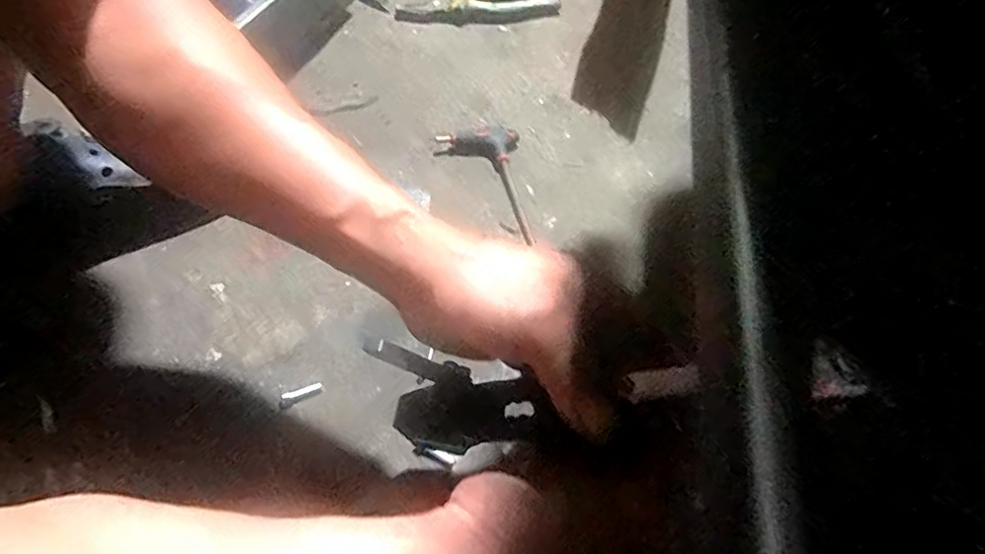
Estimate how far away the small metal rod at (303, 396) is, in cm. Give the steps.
Opposite edges: (278, 404), (323, 385)
True size ≈ 3.4 cm
Size in the image = √((323 − 278)² + (404 − 385)²) = 49 px
Focal length ≈ 570 px
Depth = focal length × true size / size in the image = 570 × 3.4 / 49 = 39.6 cm
